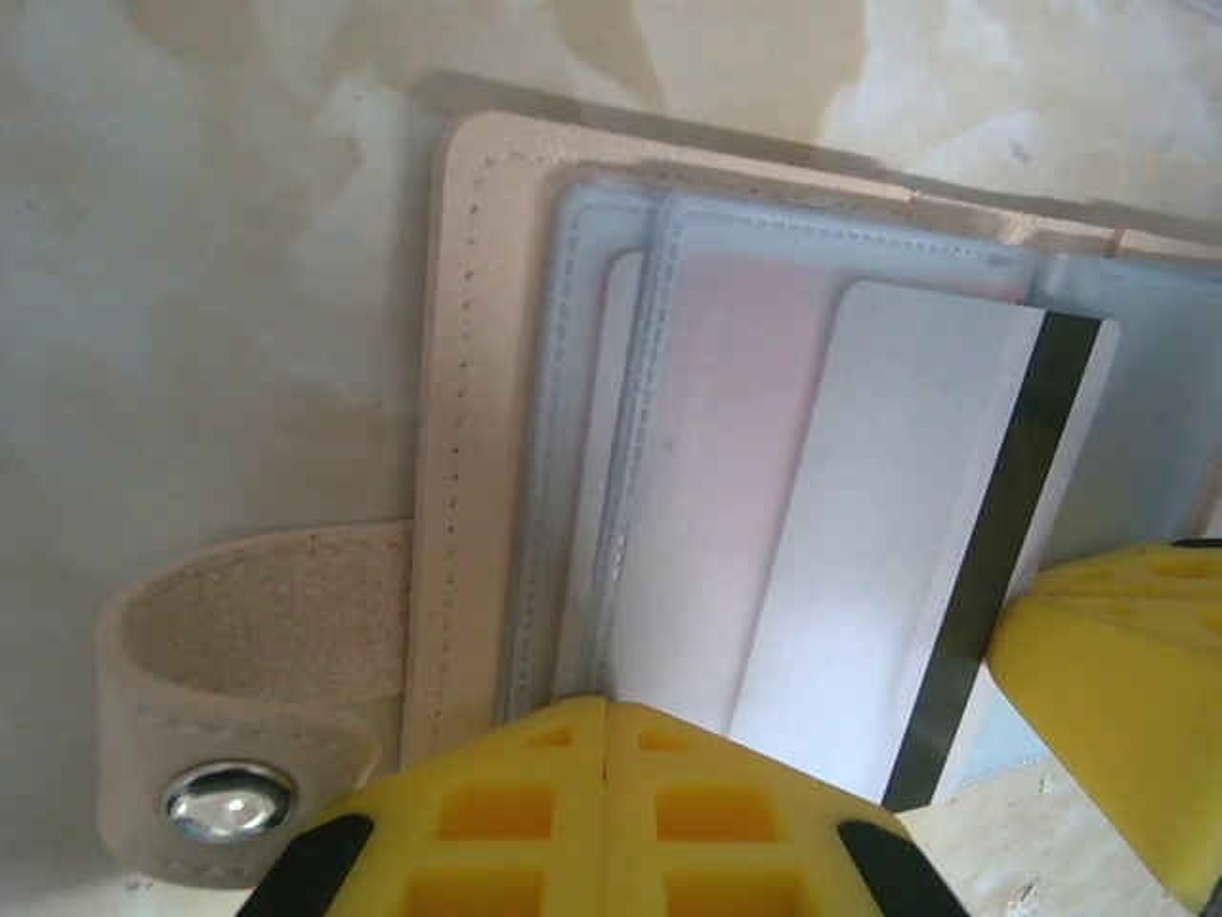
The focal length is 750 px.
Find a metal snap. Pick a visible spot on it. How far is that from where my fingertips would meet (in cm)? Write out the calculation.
Where the fingertips would meet: at (604, 739), depth ~ 9.4 cm
Metal snap: at (231, 767), depth ~ 6.3 cm
Ahead = object depth - fingertip depth = 6.3 - 9.4 = -3.1 cm
Right of the fingertips ~ -3.2 cm
Down from the fingertips ~ -0.9 cm
Distance = sqrt(ahead**2 + right**2 + down**2) = sqrt((-3.1)**2 + (-3.2)**2 + (-0.9)**2) = 4.5 cm
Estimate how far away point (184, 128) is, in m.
0.062
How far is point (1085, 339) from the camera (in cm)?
10.8
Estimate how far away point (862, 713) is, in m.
0.117
